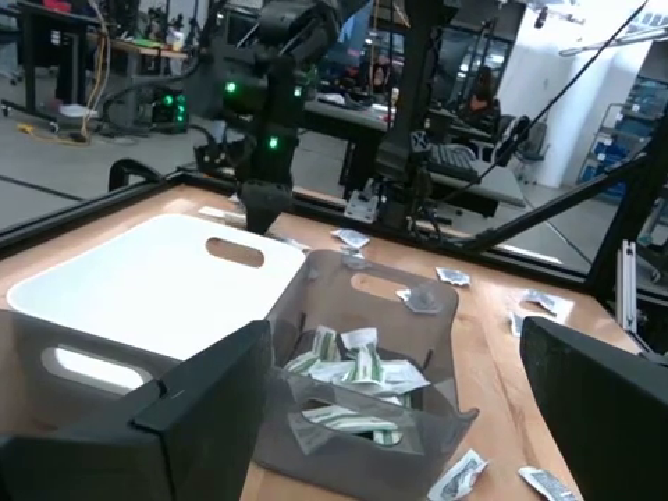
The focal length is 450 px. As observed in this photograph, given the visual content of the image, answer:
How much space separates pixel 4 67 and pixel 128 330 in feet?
17.530

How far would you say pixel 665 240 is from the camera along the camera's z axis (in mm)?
3174

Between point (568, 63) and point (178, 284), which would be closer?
point (178, 284)

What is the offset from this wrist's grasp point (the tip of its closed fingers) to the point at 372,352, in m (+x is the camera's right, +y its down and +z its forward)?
(0.017, 0.063, 0.254)

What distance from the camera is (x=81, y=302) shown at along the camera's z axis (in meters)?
0.285

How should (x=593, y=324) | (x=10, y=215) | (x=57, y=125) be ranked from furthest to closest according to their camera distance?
1. (x=57, y=125)
2. (x=10, y=215)
3. (x=593, y=324)

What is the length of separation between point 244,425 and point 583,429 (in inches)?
2.49

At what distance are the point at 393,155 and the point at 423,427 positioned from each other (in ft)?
1.694

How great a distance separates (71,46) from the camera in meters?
3.658

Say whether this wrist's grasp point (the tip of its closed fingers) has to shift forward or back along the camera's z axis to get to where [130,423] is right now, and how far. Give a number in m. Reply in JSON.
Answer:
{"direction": "back", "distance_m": 0.048}

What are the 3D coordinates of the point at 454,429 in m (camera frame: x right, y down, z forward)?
(0.063, 0.093, 0.231)

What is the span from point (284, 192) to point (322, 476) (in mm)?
311

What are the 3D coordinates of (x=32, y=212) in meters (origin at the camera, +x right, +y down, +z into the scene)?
(-1.502, -0.190, 2.291)

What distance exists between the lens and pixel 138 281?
33.3cm

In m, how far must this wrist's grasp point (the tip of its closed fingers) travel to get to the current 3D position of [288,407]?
0.162

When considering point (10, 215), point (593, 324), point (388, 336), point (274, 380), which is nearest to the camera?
point (274, 380)

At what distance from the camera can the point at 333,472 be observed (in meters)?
0.262

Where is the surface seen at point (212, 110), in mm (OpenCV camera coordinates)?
(-122, -140, 458)

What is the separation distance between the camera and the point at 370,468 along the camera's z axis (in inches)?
10.05

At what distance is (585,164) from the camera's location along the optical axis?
13.150 feet

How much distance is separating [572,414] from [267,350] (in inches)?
2.50

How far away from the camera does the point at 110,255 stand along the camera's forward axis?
345mm

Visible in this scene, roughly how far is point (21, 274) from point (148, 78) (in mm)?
3973

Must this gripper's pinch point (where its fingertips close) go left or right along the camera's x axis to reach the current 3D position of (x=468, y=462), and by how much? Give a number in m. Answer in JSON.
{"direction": "right", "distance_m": 0.079}

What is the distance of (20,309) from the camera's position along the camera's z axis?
0.800 feet

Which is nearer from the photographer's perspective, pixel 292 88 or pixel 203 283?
pixel 203 283

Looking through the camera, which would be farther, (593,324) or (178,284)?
(593,324)
